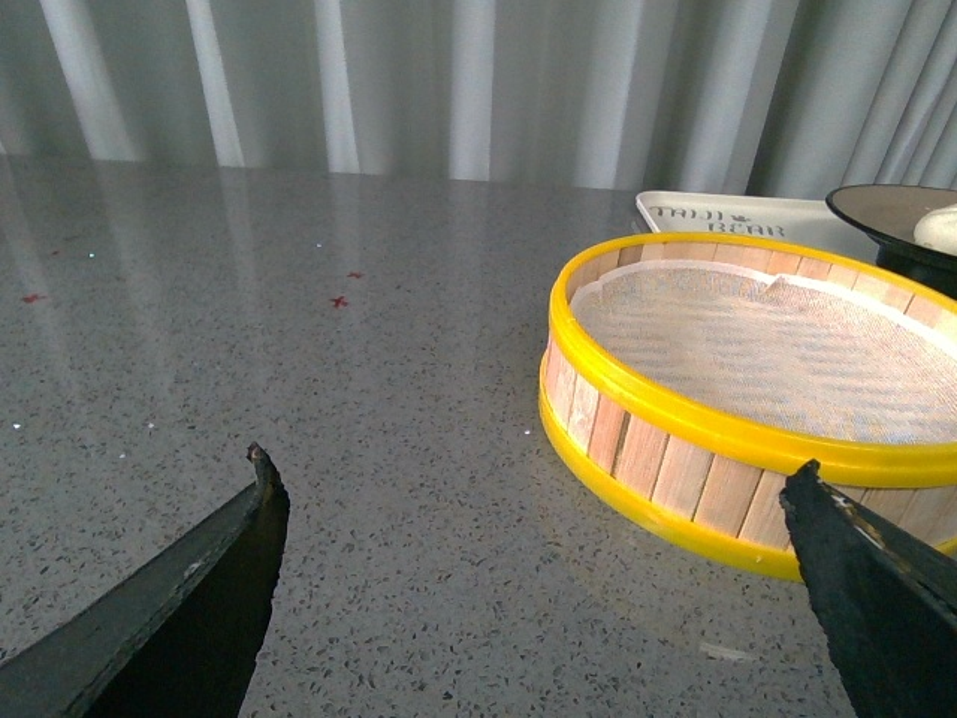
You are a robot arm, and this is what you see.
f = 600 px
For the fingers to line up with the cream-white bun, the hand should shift 30.7 centimeters to the right.
